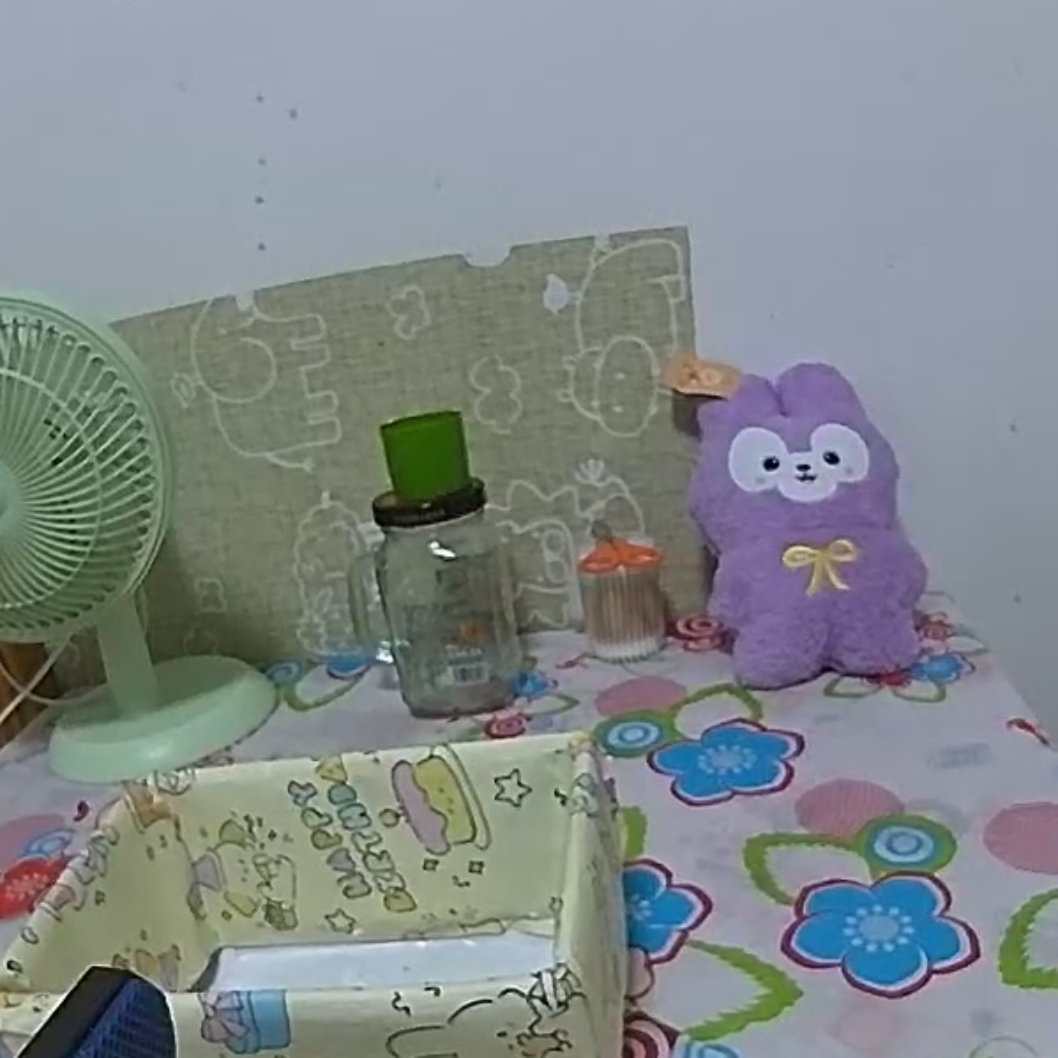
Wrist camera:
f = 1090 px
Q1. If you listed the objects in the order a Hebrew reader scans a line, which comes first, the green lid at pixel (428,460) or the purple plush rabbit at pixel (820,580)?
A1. the purple plush rabbit

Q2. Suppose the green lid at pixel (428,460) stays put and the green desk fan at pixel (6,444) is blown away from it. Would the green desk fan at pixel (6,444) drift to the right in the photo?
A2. no

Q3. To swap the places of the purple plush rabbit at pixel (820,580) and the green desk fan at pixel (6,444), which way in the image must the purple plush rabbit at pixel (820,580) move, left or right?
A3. left

